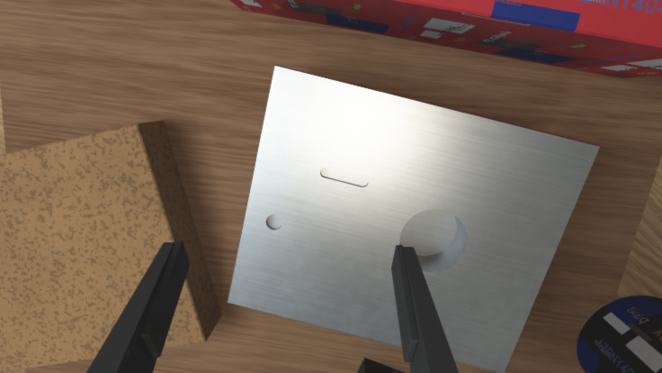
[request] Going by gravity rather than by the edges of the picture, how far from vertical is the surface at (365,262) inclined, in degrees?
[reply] About 90°.
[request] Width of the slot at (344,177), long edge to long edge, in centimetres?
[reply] About 0.5 cm.
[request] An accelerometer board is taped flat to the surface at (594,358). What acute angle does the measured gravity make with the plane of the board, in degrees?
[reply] About 0°.
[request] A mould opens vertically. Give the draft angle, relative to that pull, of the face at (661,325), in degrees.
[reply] About 0°.
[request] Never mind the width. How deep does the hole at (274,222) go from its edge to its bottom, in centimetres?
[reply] About 0.3 cm.
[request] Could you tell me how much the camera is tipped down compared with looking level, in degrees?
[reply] About 77°.
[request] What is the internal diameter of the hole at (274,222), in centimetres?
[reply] About 0.8 cm.
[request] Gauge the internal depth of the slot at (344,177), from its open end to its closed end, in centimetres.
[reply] About 0.3 cm.
